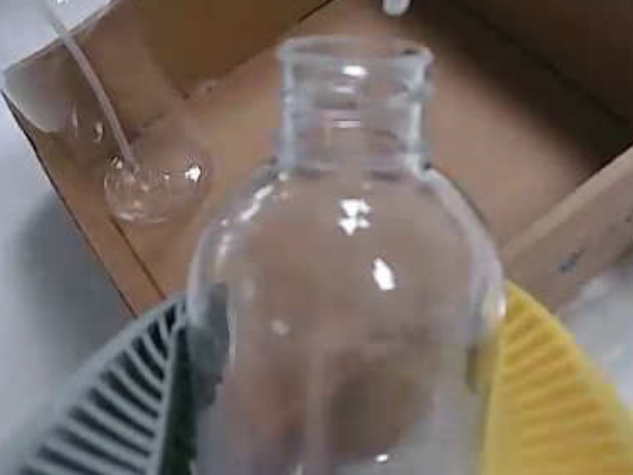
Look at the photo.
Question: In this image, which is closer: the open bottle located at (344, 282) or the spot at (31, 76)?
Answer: Of the two, the open bottle located at (344, 282) and the spot at (31, 76), the one nearest the camera is the open bottle located at (344, 282).

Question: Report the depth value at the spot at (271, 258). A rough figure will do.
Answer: The spot at (271, 258) appears at a camera distance of 0.10 meters.

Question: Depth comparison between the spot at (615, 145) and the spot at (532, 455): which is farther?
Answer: Of the spot at (615, 145) and the spot at (532, 455), the camera is farther from the spot at (615, 145).

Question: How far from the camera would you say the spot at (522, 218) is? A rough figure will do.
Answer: The depth of the spot at (522, 218) is 0.24 meters.

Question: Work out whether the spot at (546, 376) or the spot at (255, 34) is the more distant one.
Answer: Of the two, the spot at (546, 376) and the spot at (255, 34), the farther is the spot at (255, 34).

